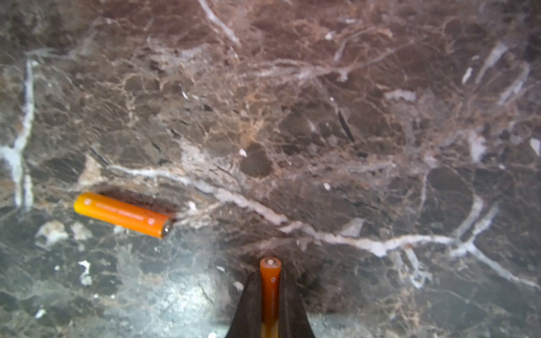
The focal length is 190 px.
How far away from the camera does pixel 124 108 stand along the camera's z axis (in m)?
0.10

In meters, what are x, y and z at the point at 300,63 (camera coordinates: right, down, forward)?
(0.017, -0.053, 0.097)

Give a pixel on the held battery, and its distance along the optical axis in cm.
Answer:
[270,289], 8.9 cm

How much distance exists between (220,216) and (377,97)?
9.9 cm

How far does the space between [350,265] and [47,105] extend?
175 millimetres

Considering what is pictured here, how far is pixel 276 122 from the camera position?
0.320 feet

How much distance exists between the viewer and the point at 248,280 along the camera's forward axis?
83mm

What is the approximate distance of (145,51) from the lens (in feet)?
0.32

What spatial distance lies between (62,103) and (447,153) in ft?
0.66

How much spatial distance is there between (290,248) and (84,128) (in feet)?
0.40

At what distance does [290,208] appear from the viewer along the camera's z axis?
3.89 inches

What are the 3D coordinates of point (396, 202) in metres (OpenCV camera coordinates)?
(0.067, 0.014, 0.099)

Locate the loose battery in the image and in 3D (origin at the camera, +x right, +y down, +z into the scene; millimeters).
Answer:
(122, 215), at (-69, 18, 89)

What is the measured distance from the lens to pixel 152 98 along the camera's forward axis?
0.10m

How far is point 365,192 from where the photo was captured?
0.324 ft

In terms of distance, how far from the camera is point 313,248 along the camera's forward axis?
99mm
